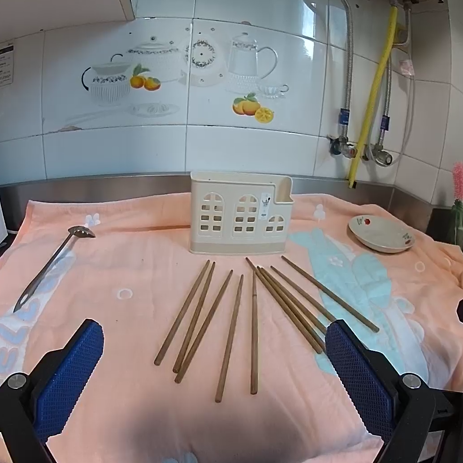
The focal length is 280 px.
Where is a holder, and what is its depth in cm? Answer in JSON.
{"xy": [240, 219], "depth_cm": 49.5}
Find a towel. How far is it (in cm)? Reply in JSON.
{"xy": [131, 421], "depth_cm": 22.4}
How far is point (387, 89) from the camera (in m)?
0.548
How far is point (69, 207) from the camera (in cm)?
55.2
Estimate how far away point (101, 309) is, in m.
0.364
